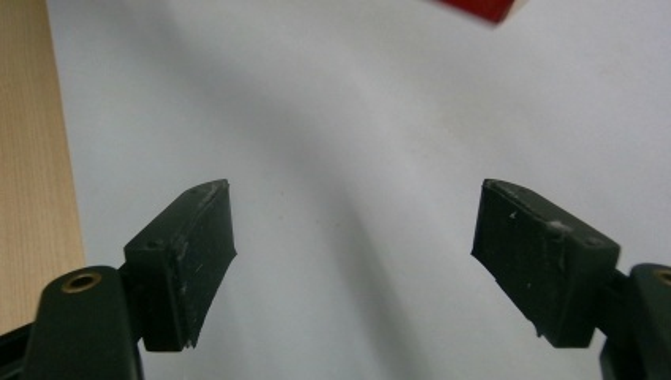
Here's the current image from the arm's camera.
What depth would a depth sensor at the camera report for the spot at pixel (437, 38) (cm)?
From where the picture was taken, the spot at pixel (437, 38) is about 23.9 cm away.

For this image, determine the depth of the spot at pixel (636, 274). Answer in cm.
The spot at pixel (636, 274) appears at a camera distance of 6.4 cm.

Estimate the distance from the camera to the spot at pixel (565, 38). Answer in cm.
From the viewpoint of this photo, the spot at pixel (565, 38) is 24.1 cm away.

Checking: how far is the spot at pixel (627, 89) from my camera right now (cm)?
In camera coordinates, the spot at pixel (627, 89) has a depth of 22.1 cm.

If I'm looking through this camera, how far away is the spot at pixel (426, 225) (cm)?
Along the camera's viewing axis, the spot at pixel (426, 225) is 17.8 cm out.

